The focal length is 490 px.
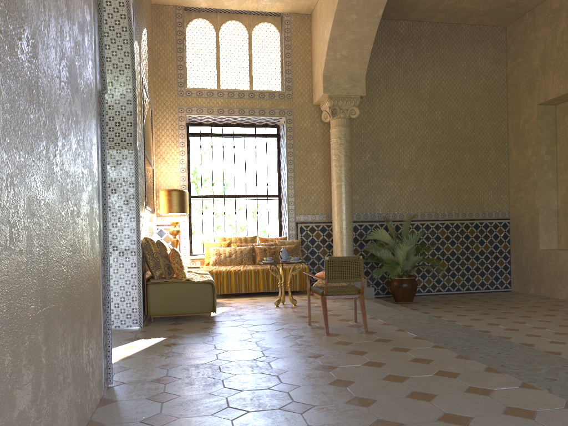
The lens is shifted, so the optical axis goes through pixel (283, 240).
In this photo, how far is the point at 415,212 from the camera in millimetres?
14919

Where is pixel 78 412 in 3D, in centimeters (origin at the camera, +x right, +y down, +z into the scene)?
(-160, 134, 381)

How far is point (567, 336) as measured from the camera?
876 centimetres

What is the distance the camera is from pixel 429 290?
49.3 ft

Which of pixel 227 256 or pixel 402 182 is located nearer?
pixel 227 256

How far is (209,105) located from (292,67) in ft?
8.71

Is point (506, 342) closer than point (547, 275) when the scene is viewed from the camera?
Yes

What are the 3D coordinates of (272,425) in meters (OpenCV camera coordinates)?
(-0.09, 1.51, 4.01)

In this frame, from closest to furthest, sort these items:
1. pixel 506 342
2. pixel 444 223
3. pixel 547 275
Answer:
pixel 506 342 < pixel 547 275 < pixel 444 223

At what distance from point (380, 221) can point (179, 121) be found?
6494mm

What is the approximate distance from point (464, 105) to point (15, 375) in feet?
50.2

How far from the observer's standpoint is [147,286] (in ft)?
29.5

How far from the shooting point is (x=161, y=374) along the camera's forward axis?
560 centimetres

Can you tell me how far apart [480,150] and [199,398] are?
1338 cm

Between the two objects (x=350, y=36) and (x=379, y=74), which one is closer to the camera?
(x=350, y=36)

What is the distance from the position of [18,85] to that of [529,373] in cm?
537

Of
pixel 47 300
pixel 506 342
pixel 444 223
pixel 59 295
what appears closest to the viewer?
pixel 47 300

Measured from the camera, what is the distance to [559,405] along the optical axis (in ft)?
14.1

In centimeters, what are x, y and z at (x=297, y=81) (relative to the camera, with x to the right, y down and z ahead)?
(38, -459, 1422)

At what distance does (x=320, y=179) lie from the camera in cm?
1436

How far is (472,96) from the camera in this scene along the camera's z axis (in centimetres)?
1527

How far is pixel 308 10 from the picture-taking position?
1405 cm

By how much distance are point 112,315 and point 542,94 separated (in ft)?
42.3
